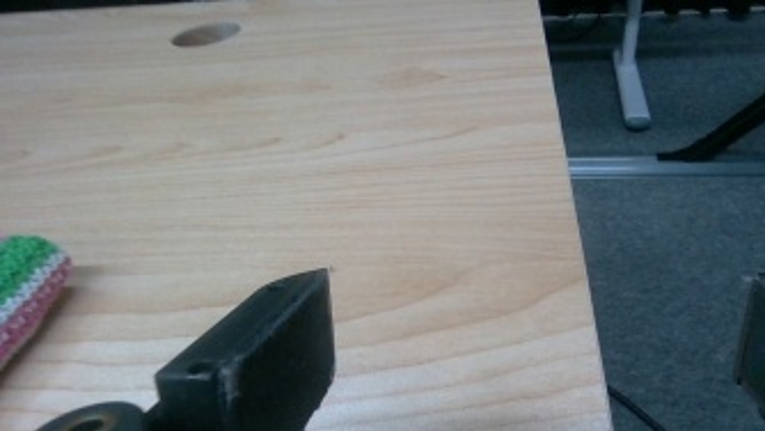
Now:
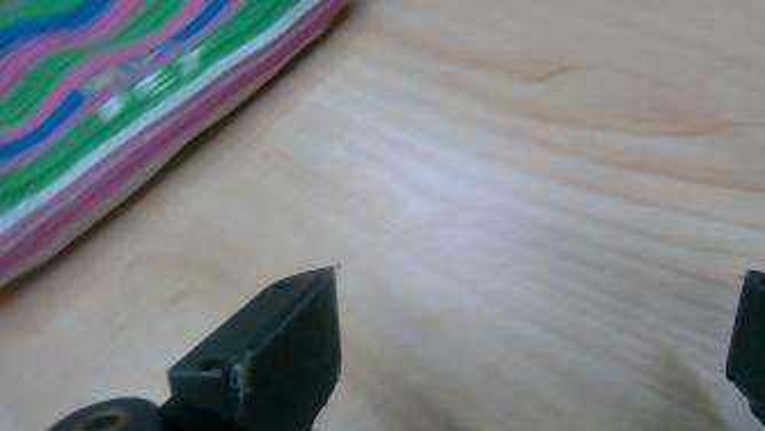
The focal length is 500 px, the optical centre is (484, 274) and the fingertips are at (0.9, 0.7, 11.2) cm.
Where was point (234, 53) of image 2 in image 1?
out of view
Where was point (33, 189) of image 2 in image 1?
out of view
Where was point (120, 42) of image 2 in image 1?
out of view
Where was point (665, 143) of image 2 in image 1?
[423, 305]
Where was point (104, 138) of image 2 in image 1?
out of view
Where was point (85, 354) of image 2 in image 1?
out of view
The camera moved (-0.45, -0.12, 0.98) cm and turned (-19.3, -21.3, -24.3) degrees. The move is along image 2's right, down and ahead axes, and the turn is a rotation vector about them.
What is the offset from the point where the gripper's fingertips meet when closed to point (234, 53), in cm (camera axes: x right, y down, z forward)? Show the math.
Match in image 1: out of view, so can't triangulate
Estimated depth: about 16.0 cm
Right of the camera = (x - centre x) * depth / focal length = (234 - 484) * 16.0 / 500 = -8.0 cm
Down from the camera = (y - centre y) * depth / focal length = (53 - 274) * 16.0 / 500 = -7.1 cm
From the fingertips = (right, down, depth) - fingertips = (-8.0, -7.1, 16.0) - (0.9, 0.7, 11.2) = (-8.9, -7.8, 4.8) cm
Between the fingers? no
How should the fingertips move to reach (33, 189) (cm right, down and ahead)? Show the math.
Match in image 1: out of view, so can't triangulate
Estimated depth: about 13.8 cm
Right of the camera: about -12.6 cm
Down from the camera: about -2.4 cm
From the fingertips = (right, down, depth) - fingertips = (-12.6, -2.4, 13.8) - (0.9, 0.7, 11.2) = (-13.5, -3.1, 2.6) cm
Between the fingers? no
